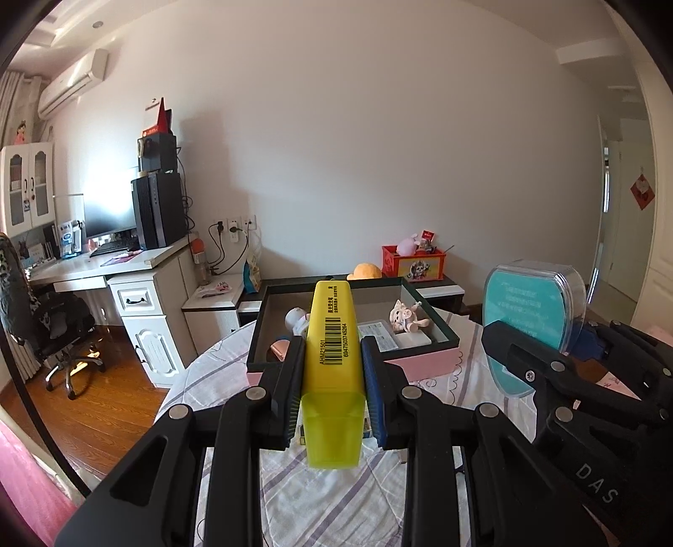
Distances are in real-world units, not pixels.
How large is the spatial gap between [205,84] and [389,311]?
63.41 inches

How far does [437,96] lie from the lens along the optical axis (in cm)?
126.1

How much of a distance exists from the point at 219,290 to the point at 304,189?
0.716 meters

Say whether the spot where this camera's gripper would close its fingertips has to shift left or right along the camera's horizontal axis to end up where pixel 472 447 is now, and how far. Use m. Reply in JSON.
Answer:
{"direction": "right", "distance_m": 0.045}

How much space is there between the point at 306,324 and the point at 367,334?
94 mm

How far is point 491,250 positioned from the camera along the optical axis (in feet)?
5.414

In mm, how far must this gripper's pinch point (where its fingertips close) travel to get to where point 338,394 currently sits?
40

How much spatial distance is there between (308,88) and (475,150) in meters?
1.145

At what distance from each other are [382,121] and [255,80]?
0.790 m

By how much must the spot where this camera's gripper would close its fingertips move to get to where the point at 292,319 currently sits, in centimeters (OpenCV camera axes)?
(-6.1, 3.3, 27.8)

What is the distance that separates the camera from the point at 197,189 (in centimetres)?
130.7

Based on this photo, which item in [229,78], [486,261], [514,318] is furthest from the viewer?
[486,261]

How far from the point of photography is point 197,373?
0.337 metres

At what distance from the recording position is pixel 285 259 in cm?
151.3

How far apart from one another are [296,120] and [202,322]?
1193 millimetres

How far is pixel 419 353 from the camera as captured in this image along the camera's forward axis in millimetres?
308

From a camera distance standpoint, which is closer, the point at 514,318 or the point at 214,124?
the point at 514,318

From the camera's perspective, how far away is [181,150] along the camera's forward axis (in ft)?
3.980

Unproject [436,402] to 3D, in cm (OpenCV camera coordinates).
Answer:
(3.4, 4.0, 7.2)

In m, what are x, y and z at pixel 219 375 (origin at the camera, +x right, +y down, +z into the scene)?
(-0.164, 0.145, 0.338)

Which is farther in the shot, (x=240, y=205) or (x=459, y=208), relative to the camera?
(x=459, y=208)

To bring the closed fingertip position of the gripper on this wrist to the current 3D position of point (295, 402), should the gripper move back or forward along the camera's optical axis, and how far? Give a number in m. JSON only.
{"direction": "back", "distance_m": 0.049}

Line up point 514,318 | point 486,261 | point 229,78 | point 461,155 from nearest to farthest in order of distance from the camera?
point 514,318, point 229,78, point 461,155, point 486,261

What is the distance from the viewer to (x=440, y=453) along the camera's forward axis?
2.00 inches

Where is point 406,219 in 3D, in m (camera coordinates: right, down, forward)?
(0.465, -0.351, 1.511)

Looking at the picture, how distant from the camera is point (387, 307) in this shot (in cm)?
51.6

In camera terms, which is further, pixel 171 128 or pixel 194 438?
pixel 171 128
